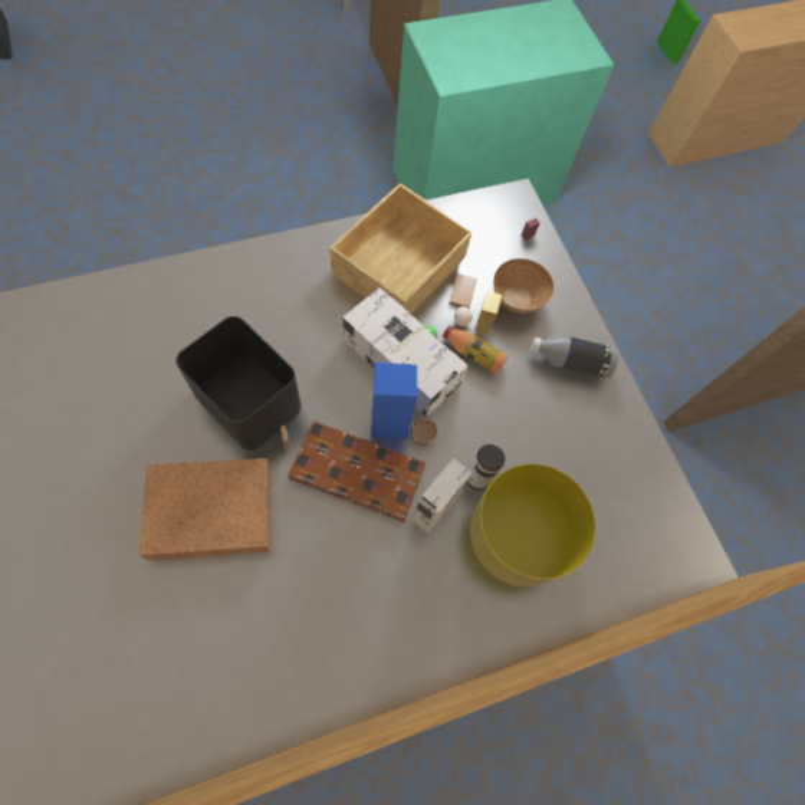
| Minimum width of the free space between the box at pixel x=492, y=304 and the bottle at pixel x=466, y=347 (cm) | 3.0 |
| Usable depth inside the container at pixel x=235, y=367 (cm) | 14.8 |
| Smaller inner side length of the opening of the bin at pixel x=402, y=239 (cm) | 20.0 |
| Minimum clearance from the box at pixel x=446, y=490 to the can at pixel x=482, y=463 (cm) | 3.2 |
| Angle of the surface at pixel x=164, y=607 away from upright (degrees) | 90 |
